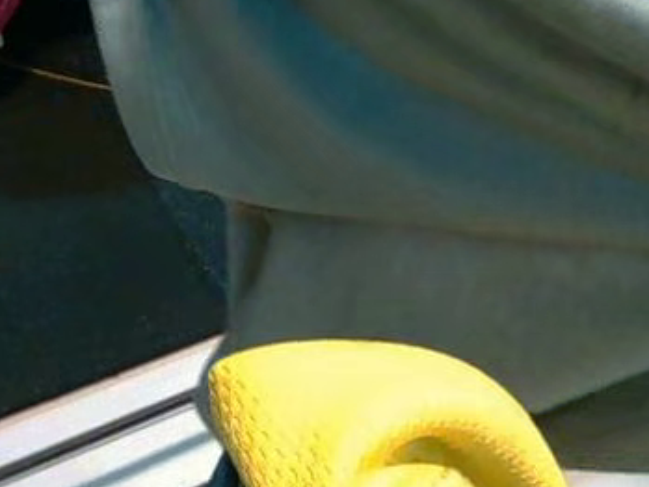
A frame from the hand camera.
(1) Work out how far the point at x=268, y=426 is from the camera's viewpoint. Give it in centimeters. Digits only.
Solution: 7.7
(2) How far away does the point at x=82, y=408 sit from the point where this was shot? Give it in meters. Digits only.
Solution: 0.909
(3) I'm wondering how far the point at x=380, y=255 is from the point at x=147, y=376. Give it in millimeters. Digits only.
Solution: 792
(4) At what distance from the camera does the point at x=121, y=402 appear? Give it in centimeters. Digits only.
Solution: 92.1
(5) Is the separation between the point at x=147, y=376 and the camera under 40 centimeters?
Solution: nope
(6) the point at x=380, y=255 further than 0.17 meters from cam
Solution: yep
